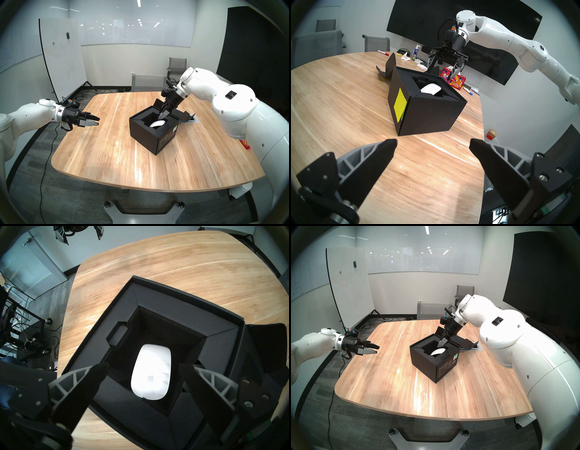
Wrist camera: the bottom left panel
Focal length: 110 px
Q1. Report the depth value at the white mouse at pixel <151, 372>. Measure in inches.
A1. I'd say 6.4 inches.

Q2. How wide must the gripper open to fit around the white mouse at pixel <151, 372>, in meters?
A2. Around 0.057 meters, I'd say.

